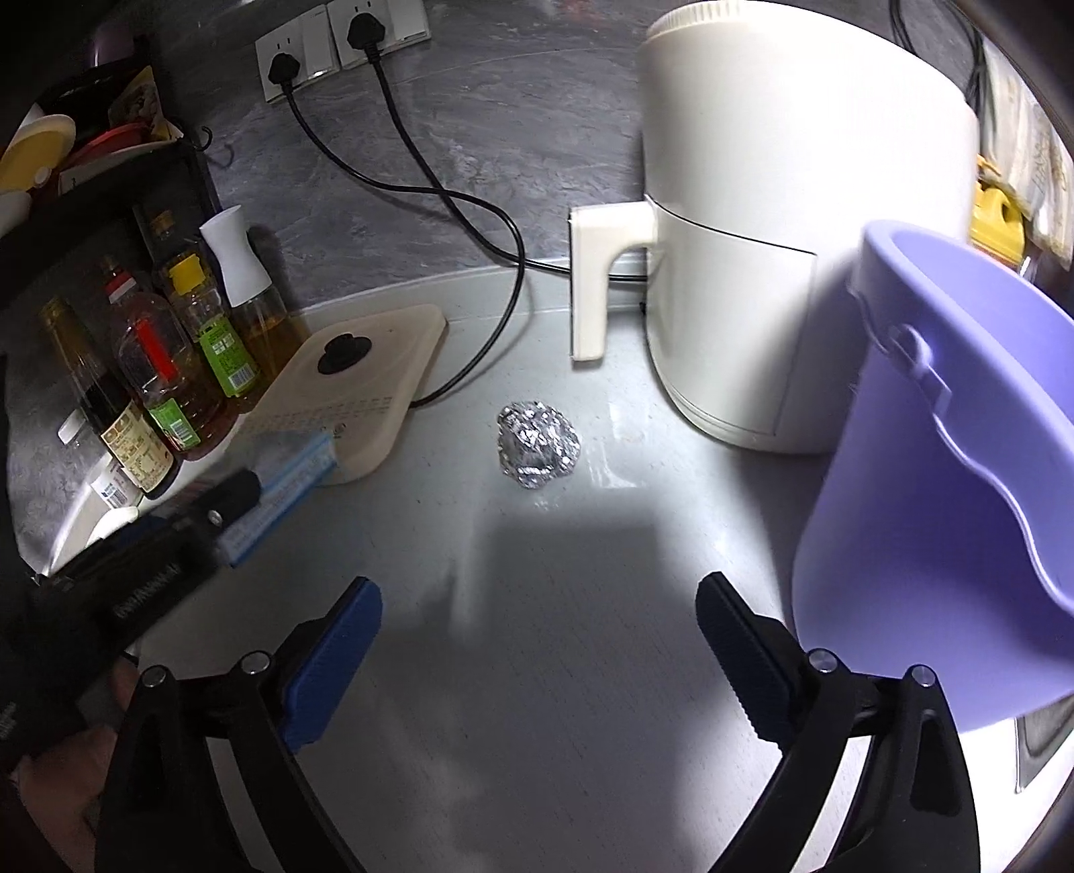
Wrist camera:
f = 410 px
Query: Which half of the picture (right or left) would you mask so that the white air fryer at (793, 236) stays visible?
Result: left
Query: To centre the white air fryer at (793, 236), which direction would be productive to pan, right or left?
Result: right
